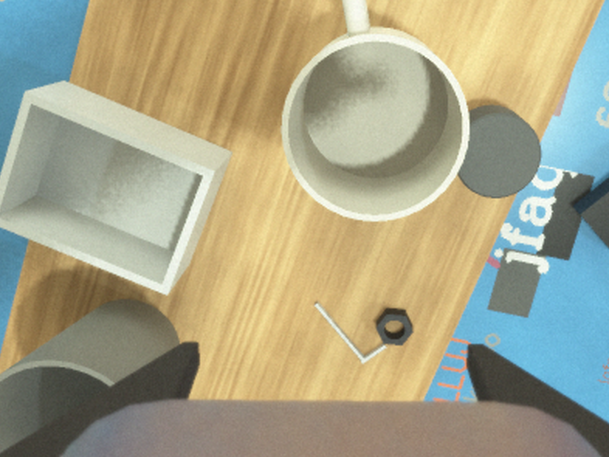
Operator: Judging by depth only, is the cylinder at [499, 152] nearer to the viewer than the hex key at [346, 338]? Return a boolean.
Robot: true
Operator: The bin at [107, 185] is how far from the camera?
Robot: 453 mm
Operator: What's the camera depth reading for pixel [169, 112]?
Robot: 440 mm
